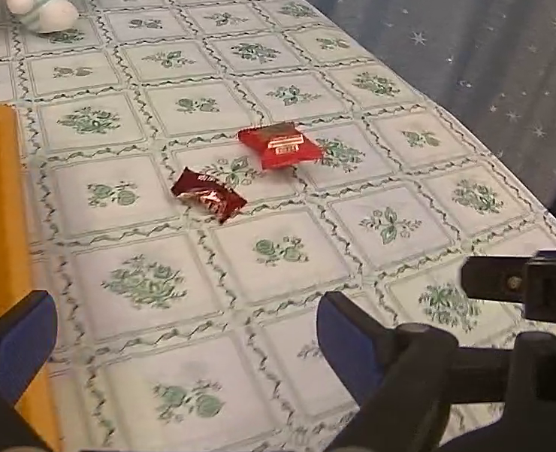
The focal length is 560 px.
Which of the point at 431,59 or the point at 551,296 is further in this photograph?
the point at 431,59

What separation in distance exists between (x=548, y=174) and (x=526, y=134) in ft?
0.403

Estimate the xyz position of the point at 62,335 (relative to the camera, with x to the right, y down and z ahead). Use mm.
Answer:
(-126, 67, 313)

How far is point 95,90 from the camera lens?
0.477 meters

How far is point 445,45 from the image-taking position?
0.976m

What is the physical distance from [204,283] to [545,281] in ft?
0.767

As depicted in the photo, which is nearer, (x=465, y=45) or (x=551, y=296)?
(x=551, y=296)

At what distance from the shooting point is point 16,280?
0.259 m

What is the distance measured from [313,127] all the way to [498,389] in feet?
1.412

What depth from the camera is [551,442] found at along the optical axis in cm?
6.5

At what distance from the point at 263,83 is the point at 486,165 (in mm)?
234

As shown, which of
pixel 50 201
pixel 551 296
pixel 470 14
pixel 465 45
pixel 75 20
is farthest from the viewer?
pixel 465 45

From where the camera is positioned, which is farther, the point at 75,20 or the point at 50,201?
the point at 75,20

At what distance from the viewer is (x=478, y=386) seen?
91 millimetres

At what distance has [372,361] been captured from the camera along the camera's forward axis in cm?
10.5

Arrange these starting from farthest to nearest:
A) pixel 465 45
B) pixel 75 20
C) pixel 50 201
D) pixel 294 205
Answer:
pixel 465 45 > pixel 75 20 > pixel 294 205 > pixel 50 201

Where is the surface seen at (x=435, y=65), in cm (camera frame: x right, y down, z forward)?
(30.7, -29.6, 100.9)

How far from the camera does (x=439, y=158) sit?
20.15 inches

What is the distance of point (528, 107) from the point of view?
1.230m

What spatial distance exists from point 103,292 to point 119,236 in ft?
0.160

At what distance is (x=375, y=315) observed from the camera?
370mm

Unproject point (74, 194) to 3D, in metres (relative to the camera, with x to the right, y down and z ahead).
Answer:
(-0.148, -0.022, 0.391)

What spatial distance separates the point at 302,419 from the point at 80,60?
0.400m
